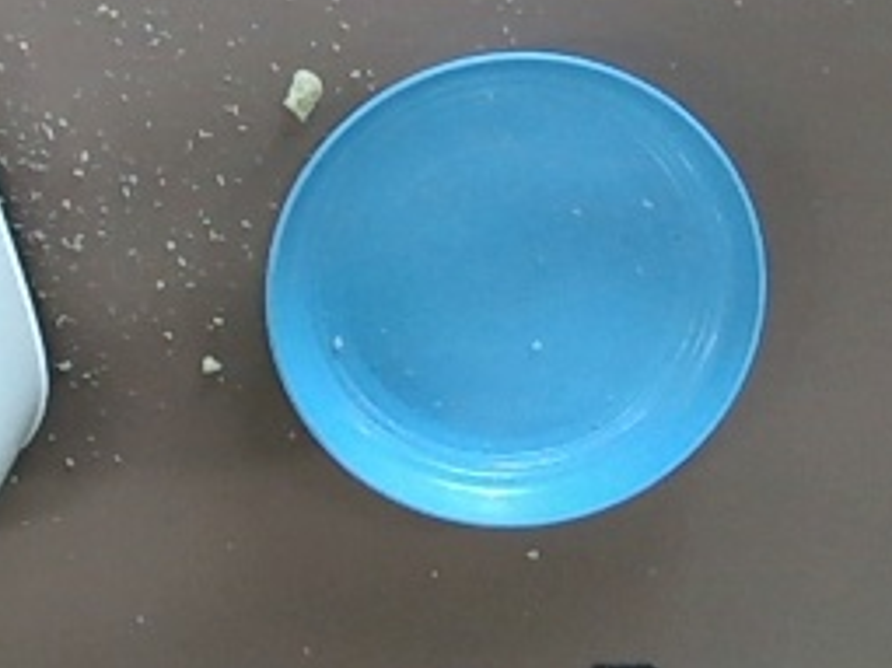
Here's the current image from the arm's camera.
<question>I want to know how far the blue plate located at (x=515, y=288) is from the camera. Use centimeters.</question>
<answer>Looks like 55.6cm.</answer>
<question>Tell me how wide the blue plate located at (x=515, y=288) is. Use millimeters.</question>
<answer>About 198mm, judging by the image.</answer>
